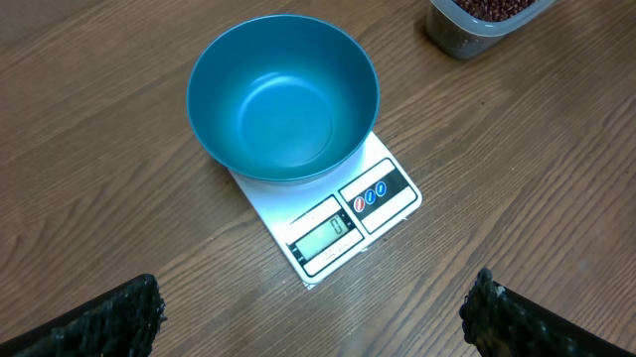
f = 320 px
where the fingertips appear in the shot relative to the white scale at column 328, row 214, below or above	below
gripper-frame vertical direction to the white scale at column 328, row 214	down
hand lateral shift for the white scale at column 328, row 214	right: 0.010 m
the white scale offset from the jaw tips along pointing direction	0.207 m
